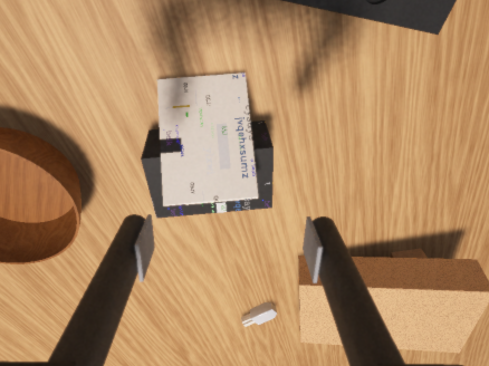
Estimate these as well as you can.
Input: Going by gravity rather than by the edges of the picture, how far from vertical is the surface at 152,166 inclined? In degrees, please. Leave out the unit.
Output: 90
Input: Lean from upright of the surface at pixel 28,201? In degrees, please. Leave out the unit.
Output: 90
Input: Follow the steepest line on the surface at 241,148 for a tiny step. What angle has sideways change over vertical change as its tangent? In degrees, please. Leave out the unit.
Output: 43
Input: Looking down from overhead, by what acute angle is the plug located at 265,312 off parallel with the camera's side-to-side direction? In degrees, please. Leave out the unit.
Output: 34
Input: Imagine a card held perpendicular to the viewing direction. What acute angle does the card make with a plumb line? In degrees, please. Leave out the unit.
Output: 52
